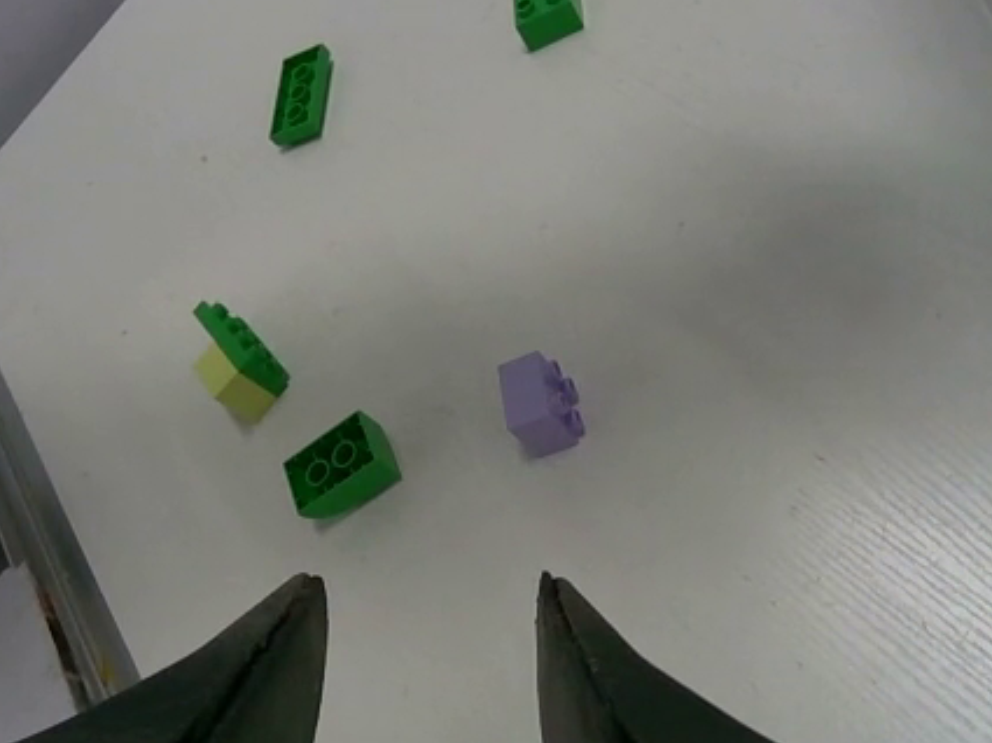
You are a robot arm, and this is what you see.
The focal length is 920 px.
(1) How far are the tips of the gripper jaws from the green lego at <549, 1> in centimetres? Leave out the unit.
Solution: 41.7
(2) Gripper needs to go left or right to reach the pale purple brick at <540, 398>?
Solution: right
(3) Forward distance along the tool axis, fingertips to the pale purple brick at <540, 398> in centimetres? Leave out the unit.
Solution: 18.3
